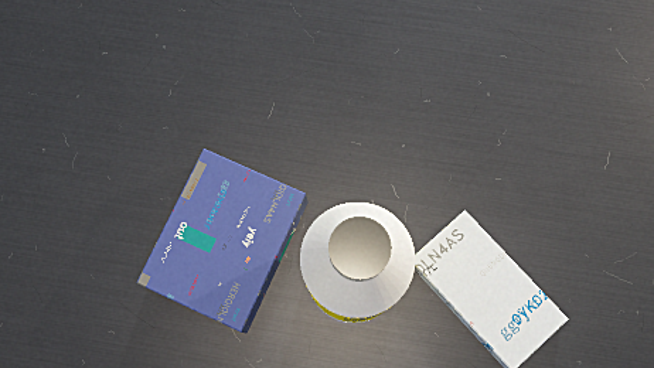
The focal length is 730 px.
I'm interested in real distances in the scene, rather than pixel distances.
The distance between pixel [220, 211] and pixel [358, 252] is 149 millimetres.
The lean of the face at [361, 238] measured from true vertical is 90 deg.
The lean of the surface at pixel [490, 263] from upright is 90 deg.
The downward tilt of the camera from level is 77 deg.
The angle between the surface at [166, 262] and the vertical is 90 deg.
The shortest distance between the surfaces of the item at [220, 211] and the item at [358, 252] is 18 millimetres.
